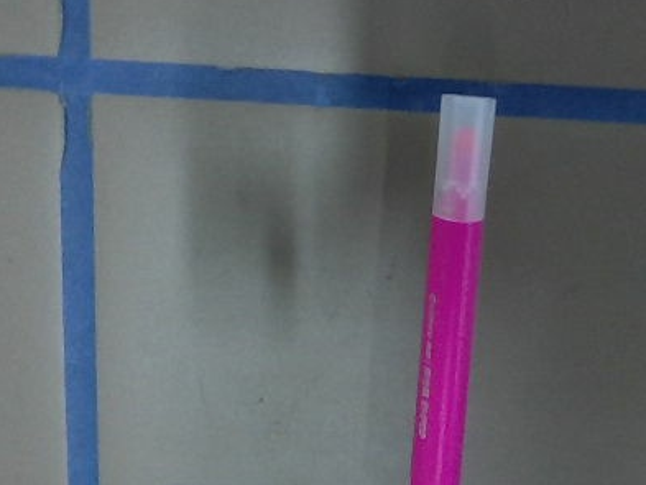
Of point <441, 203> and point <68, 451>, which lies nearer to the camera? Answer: point <441, 203>
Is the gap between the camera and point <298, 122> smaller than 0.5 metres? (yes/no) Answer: yes
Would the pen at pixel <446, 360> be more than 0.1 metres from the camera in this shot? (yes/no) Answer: yes
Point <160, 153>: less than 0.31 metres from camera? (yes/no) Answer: yes
